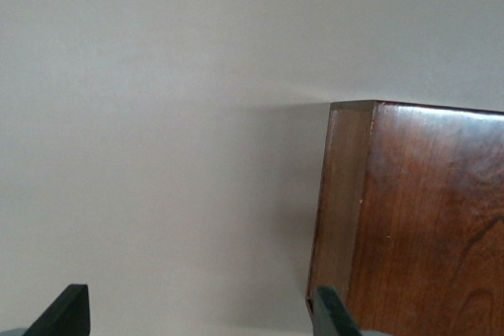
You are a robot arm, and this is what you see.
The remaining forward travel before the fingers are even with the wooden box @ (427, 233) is 26.6 centimetres.
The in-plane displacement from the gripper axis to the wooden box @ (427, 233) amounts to 24.0 centimetres to the right and 4.4 centimetres down.
